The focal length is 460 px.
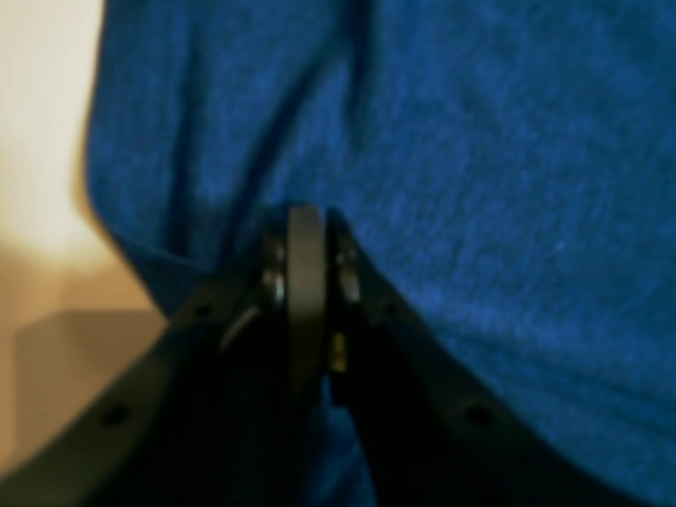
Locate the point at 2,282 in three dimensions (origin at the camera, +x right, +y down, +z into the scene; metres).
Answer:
(-0.088, 0.007, 0.114)

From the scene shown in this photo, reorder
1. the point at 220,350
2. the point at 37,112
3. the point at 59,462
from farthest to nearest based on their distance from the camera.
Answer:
the point at 37,112, the point at 220,350, the point at 59,462

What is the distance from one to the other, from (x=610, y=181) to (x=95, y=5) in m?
0.142

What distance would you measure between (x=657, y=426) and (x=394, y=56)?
0.402 feet

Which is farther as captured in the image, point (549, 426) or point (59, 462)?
point (549, 426)

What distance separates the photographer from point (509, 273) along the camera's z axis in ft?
0.425

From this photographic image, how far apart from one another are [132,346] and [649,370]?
13.7cm

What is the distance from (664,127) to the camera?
0.134 m

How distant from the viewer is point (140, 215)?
0.388 feet

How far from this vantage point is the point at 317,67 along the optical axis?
0.410ft

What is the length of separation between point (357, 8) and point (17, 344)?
0.415 feet

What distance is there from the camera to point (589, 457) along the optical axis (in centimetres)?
13.1

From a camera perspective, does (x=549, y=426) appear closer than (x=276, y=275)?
No

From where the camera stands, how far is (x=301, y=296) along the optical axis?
9.8 cm

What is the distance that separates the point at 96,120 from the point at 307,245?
0.064 meters

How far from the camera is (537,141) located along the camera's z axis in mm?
132

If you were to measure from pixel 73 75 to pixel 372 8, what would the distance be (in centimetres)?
7.8

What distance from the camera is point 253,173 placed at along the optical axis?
0.403 ft

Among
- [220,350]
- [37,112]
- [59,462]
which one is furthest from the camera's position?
[37,112]

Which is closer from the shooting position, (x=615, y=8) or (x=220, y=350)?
(x=220, y=350)

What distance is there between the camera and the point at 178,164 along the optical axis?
119mm

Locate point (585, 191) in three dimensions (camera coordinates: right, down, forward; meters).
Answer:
(0.067, -0.017, 0.132)

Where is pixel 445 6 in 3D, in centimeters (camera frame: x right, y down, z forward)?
(2.9, -6.7, 13.0)
